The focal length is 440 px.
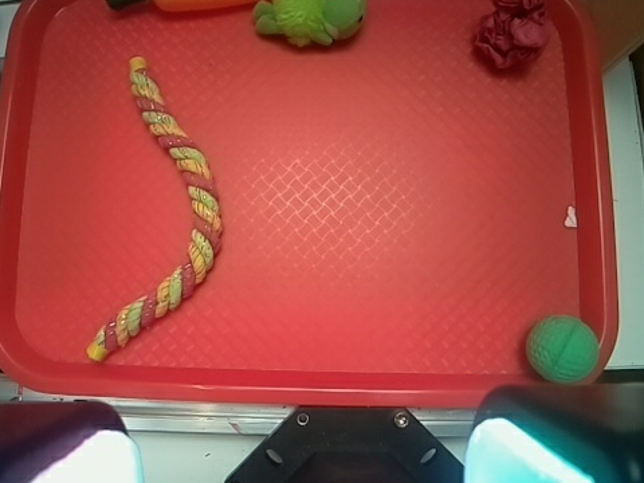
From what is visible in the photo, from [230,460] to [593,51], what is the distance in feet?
1.258

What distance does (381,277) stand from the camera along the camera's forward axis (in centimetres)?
30.2

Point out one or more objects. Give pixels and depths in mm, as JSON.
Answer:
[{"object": "green ball", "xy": [564, 349], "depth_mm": 280}]

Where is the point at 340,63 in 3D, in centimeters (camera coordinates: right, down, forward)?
(1.3, -12.7, 32.2)

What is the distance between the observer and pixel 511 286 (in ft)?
1.010

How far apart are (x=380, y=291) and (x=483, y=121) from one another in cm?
14.3

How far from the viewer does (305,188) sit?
30.7 centimetres

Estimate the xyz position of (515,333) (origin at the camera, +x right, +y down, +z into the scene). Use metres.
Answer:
(0.132, 0.062, 0.303)

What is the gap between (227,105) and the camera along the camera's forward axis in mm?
312

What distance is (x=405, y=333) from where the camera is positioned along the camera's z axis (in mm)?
297

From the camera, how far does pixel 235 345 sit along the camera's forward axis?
287 mm

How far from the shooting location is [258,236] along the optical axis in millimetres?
299

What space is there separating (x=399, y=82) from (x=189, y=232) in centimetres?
18.2

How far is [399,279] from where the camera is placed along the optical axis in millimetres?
302

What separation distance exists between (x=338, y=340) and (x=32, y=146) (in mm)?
255
